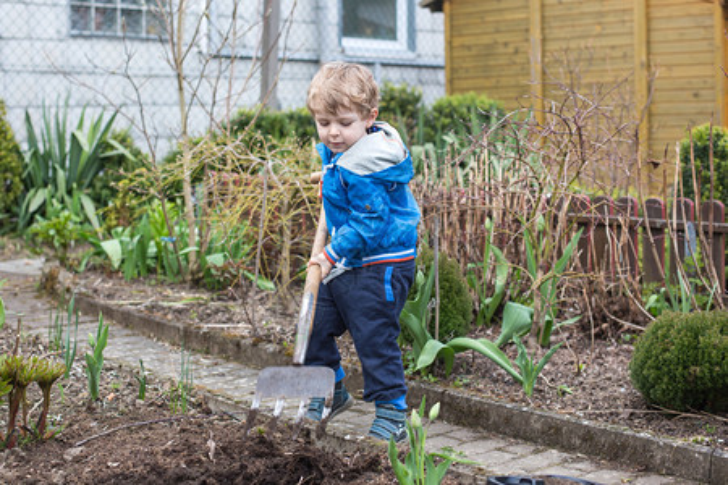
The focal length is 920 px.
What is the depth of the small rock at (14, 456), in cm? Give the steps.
Opposite edges: (0, 461), (25, 456)
Physical size ≈ 8.4 cm
Size in the image = √((25 - 0)² + (461 - 456)²) = 25 px
Distance = focal length · physical size / size in the image = 920 · 8.4 / 25 = 309.1 cm
